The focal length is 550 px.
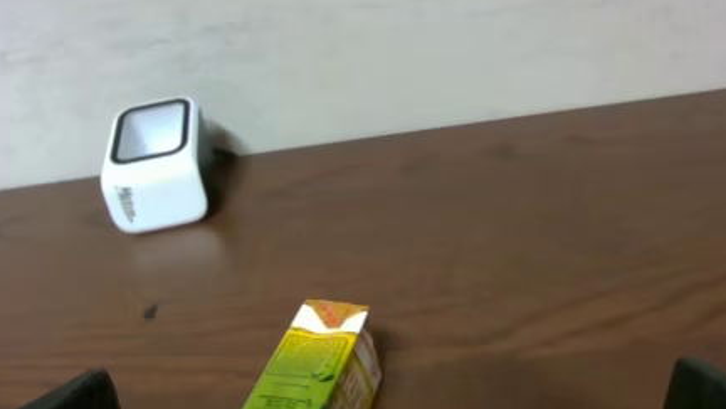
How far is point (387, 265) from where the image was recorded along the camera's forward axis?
0.41 metres

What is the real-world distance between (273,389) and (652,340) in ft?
0.70

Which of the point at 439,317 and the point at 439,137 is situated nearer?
the point at 439,317

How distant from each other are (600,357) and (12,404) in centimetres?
36.3

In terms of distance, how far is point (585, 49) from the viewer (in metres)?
0.56

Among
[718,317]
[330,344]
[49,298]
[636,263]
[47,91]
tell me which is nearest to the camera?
[330,344]

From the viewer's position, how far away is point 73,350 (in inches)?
15.21

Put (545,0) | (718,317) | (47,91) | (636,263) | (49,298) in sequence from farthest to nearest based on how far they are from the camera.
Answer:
(47,91) > (545,0) > (49,298) > (636,263) > (718,317)

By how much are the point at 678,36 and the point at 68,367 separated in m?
0.62

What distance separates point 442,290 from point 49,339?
0.946 ft

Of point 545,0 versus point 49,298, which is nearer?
point 49,298

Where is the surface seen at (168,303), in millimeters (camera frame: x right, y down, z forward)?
(-146, 75, 416)

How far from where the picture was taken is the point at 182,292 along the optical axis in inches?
16.78

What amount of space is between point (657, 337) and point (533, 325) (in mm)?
70

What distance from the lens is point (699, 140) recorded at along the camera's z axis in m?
0.49

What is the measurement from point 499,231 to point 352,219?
0.13m

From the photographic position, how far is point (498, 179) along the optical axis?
19.45 inches

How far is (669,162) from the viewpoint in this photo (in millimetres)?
467

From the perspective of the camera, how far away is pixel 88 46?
58.4 centimetres

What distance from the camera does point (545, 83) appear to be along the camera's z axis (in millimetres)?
584

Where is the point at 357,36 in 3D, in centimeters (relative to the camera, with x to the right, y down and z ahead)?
(-0.5, -17.3, 56.7)

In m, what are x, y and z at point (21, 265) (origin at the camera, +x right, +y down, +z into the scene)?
(-0.313, 0.056, 0.507)

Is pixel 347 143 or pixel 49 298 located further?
pixel 347 143
